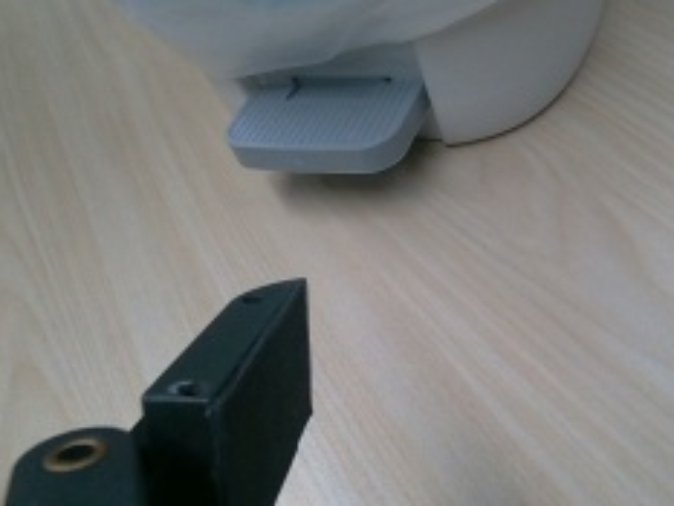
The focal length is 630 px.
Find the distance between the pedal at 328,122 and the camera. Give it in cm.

21.6 cm

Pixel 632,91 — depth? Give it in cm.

22.3 cm

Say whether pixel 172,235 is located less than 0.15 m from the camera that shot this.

No

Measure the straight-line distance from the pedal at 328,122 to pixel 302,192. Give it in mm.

36 mm

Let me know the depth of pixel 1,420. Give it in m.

0.217 m

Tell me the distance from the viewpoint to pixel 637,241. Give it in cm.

17.9 cm

